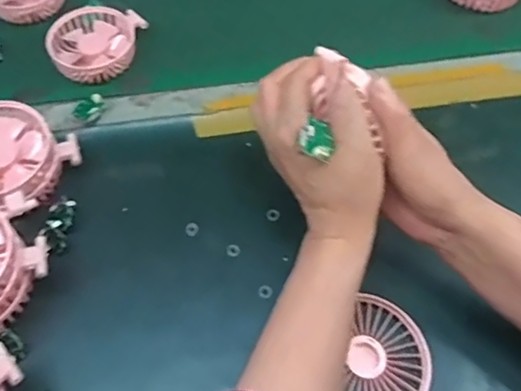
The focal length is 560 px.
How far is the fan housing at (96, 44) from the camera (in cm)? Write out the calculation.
Opposite edges: (50, 27), (148, 27)
Physical span: about 10.6 cm
Apparent span = 148 - 50 = 98 px
Distance from the camera = focal length * physical span / apparent span = 560 * 10.6 / 98 = 60.6 cm
